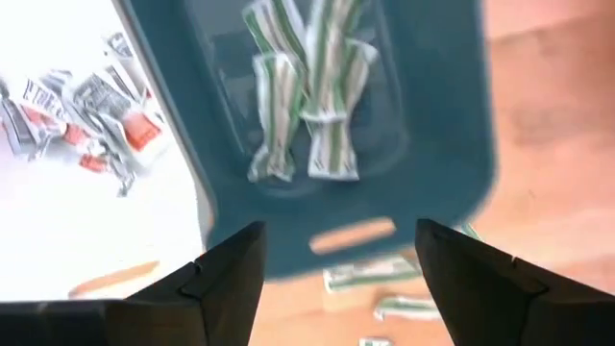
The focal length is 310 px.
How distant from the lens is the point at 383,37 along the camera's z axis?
184 millimetres

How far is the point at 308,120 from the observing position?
0.651 ft

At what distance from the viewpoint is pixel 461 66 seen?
0.14m

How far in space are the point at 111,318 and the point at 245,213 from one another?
0.522 feet

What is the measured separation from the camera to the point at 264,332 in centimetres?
26.9

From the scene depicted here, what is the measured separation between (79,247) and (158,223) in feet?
0.22

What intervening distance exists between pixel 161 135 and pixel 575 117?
10.83 inches

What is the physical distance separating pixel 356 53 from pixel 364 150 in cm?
6.1

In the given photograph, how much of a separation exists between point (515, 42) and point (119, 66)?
0.24 metres

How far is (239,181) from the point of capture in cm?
20.5

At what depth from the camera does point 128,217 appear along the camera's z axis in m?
0.22

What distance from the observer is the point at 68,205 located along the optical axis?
8.53 inches

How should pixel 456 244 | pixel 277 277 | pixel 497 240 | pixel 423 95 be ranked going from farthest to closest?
1. pixel 497 240
2. pixel 423 95
3. pixel 277 277
4. pixel 456 244

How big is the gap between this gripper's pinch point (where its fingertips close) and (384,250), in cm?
5.8

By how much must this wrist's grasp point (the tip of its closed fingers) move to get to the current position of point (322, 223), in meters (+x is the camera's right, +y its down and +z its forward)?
(-0.003, 0.010, 0.081)

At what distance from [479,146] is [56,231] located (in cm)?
28.2

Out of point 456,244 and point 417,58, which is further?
point 417,58

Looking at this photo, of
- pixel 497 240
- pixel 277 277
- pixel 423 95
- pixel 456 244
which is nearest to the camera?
pixel 456 244

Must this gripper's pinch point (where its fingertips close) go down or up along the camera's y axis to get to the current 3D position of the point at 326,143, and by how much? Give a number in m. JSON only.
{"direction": "up", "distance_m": 0.040}

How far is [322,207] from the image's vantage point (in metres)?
0.21

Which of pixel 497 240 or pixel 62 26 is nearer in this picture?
pixel 62 26

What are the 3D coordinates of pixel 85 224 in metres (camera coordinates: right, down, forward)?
(-0.163, 0.035, 0.223)

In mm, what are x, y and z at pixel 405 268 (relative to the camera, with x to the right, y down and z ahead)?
(76, 73, 245)

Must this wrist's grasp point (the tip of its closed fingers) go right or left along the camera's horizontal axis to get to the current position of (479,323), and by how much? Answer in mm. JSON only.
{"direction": "right", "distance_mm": 30}

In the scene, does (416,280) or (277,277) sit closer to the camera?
(277,277)

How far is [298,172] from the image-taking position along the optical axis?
0.701ft

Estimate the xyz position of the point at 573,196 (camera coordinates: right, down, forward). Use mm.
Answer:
(196, 15, 229)
